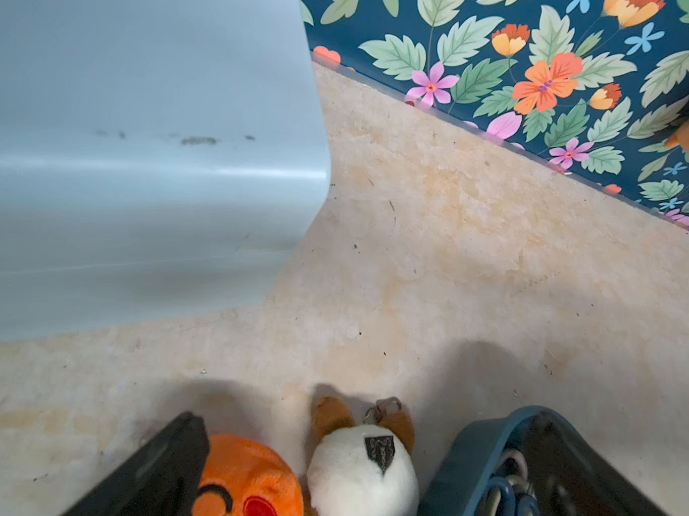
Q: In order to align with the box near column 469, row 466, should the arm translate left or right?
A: Right.
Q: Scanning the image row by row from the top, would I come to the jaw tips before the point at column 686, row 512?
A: Yes.
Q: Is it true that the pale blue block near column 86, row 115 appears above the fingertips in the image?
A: Yes.
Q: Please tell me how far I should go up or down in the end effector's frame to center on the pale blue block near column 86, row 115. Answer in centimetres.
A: 7.5cm up.
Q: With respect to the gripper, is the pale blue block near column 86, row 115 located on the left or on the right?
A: Left.
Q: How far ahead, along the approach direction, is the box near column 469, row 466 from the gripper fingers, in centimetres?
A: Approximately 6.9cm.
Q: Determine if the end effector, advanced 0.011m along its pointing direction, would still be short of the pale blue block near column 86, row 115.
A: Yes.
